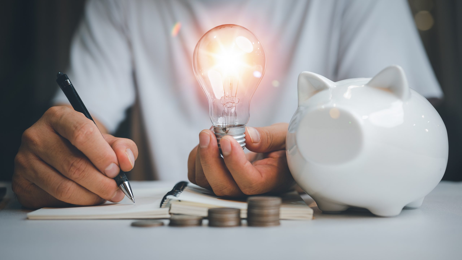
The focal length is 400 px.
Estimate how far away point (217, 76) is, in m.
0.387
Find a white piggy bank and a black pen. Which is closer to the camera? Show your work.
White piggy bank: at (365, 143), depth: about 27.9 cm
Black pen: at (84, 111), depth: about 37.0 cm
Depths: 27.9 < 37.0
Answer: white piggy bank
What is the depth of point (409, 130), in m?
0.285
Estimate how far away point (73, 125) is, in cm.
31.9
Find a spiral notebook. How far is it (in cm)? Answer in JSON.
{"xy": [168, 204], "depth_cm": 32.9}
